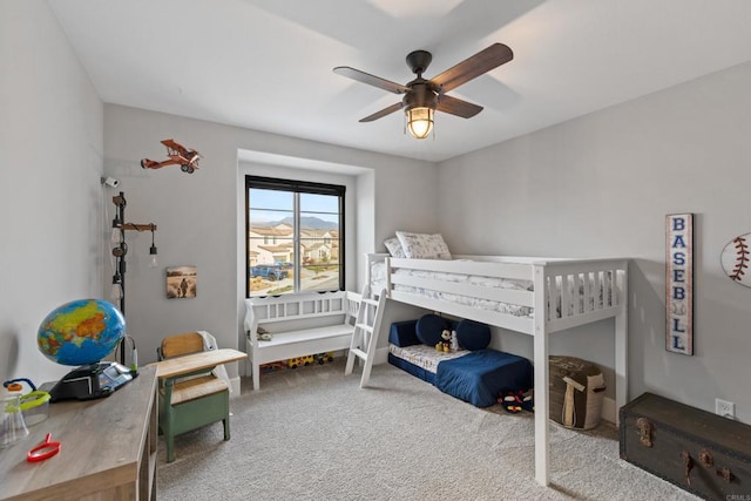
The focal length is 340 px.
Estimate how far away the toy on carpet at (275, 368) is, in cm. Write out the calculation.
Opposite edges: (260, 369), (287, 364)
Physical size: about 31.5 cm
Size in the image = sqrt((287 - 260)^2 + (369 - 364)^2) = 27 px
Distance = focal length * physical size / size in the image = 340 * 31.5 / 27 = 396.7 cm
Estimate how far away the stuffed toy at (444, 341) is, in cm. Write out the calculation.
Opposite edges: (444, 329), (444, 352)
Physical size: about 26.8 cm
Size in the image = 352 - 329 = 23 px
Distance = focal length * physical size / size in the image = 340 * 26.8 / 23 = 396.2 cm
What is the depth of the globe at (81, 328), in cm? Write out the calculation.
Opposite edges: (37, 332), (126, 332)
Physical size: about 33.4 cm
Size in the image = 126 - 37 = 89 px
Distance = focal length * physical size / size in the image = 340 * 33.4 / 89 = 127.6 cm
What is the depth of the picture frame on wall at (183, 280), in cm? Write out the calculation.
Opposite edges: (180, 266), (180, 298)
Physical size: about 28.6 cm
Size in the image = 298 - 266 = 32 px
Distance = focal length * physical size / size in the image = 340 * 28.6 / 32 = 303.9 cm
